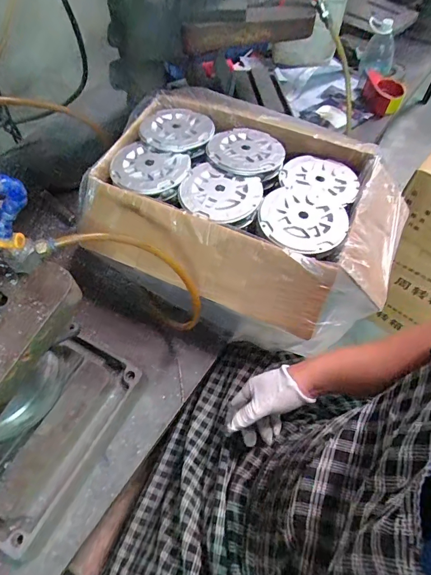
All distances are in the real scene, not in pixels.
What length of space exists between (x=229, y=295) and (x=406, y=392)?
329 millimetres

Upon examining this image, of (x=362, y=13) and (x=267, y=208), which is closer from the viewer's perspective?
(x=267, y=208)

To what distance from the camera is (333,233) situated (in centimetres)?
56.9

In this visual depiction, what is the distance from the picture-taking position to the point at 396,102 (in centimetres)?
93.6

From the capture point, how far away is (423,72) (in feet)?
4.920

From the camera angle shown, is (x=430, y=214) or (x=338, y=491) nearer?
(x=338, y=491)

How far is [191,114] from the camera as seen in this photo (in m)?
0.726

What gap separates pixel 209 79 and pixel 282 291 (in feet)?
2.328

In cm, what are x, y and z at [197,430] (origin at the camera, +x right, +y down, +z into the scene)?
(-3.2, 25.0, 65.5)

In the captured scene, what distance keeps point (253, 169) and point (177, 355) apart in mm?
356

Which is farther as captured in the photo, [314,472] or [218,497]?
[218,497]

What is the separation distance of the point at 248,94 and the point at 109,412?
0.868m

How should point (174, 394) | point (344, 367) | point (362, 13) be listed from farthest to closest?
point (362, 13), point (174, 394), point (344, 367)

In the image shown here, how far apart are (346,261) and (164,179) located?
32.3 cm

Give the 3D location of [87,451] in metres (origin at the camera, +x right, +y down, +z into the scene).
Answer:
(-0.192, 0.246, 0.561)

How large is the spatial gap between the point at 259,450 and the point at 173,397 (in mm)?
179

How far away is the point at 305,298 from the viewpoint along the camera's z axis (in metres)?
0.555

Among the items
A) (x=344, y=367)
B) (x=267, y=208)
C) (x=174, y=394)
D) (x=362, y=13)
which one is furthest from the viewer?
(x=362, y=13)

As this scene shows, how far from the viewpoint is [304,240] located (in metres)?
0.565

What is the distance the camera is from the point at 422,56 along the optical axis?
1.442 metres

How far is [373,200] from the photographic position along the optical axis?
2.002ft

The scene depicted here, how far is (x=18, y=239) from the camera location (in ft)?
1.281

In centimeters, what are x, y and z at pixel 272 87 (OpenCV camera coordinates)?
(15.8, -55.0, 103.2)
